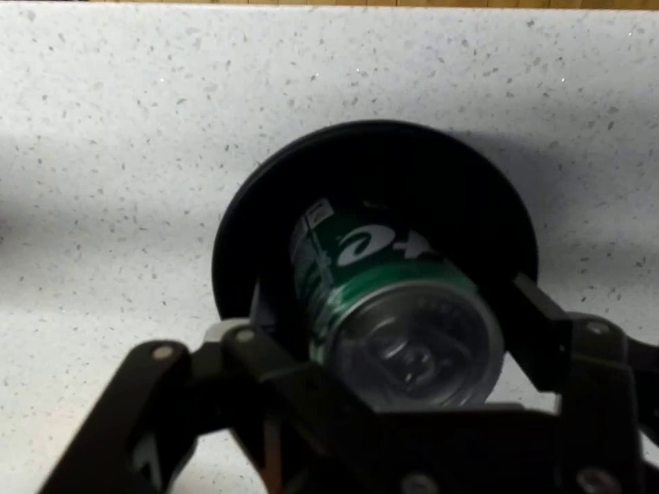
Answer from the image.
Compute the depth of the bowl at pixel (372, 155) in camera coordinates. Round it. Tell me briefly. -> Roughly 18 cm from the viewpoint.
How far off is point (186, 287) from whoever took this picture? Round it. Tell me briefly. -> Looks like 26 cm.
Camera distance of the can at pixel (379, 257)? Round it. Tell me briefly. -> Somewhere near 14 cm.
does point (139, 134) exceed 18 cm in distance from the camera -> yes
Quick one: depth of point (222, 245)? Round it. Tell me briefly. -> Estimated at 20 cm.
